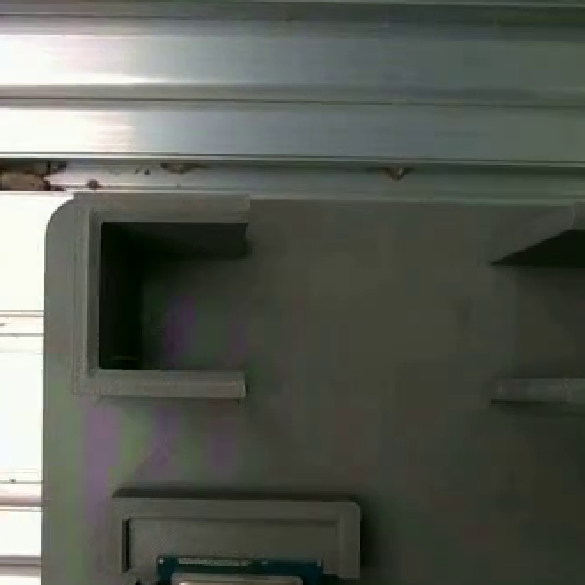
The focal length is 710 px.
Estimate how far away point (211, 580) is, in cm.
15.7
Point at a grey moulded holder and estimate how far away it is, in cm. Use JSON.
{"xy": [130, 240], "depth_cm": 15.2}
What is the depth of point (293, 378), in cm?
17.0
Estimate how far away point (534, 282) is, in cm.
16.8
